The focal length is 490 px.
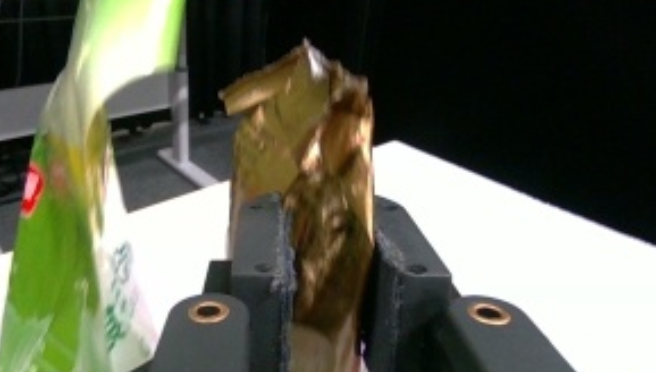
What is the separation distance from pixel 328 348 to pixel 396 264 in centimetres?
2.1

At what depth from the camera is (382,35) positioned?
5.014 feet

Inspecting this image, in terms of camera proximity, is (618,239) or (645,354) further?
(618,239)

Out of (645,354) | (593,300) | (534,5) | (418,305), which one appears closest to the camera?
(418,305)

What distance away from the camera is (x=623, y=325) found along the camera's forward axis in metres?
0.340

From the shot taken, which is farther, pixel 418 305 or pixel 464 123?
pixel 464 123

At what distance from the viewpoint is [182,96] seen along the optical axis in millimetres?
1732

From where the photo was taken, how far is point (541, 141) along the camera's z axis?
1.304 m

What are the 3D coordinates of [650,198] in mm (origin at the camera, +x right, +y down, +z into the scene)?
(705, 29, 1163)

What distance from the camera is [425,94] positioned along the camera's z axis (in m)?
1.503

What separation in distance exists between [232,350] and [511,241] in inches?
15.42

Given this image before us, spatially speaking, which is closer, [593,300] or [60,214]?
[60,214]

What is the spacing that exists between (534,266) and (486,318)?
0.344 meters

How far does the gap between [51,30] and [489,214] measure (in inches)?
62.86

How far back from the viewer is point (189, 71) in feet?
7.048

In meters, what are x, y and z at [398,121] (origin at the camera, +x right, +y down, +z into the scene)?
(0.217, -0.203, 1.602)

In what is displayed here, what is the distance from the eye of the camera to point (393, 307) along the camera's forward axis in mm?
79

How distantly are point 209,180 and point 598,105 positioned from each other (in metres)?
1.199

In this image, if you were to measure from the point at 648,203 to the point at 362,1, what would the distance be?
0.870 m

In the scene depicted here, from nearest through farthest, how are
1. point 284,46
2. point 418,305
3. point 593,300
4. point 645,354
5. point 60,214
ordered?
1. point 418,305
2. point 60,214
3. point 645,354
4. point 593,300
5. point 284,46

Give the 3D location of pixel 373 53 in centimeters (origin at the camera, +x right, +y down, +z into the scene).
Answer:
(13.1, -39.8, 151.7)

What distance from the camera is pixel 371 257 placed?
0.088 meters

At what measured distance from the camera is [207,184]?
1.731 meters
